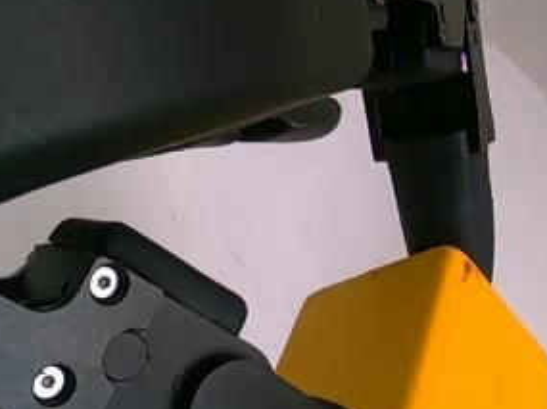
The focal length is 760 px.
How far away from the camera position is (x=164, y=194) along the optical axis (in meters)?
0.30

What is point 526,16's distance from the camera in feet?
2.00

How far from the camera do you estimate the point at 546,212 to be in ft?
1.78

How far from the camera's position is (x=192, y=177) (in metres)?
0.32

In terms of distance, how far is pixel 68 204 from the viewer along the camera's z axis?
0.880 ft

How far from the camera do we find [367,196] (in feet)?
1.29

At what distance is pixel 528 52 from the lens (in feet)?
2.08

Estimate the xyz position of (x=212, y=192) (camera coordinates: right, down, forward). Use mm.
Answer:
(-26, -5, 320)

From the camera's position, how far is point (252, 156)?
1.145 ft

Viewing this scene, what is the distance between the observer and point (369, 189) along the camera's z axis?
395mm
